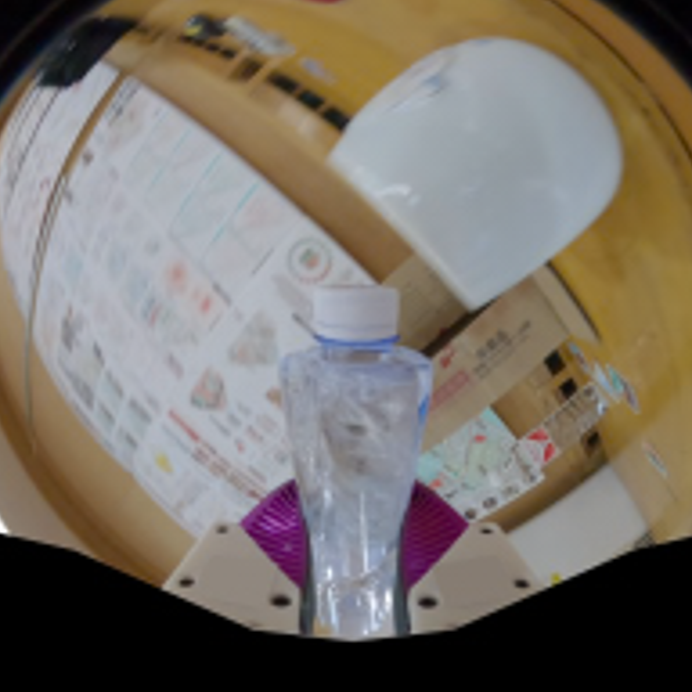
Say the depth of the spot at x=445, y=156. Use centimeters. Looks like 8.1 centimeters.
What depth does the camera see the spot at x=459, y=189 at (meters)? 0.084 meters.
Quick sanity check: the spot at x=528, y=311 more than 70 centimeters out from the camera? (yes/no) no
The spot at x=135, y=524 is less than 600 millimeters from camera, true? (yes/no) no
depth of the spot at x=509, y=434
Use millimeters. About 645 millimeters from the camera.
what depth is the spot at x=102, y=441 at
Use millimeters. Maybe 948 millimeters.
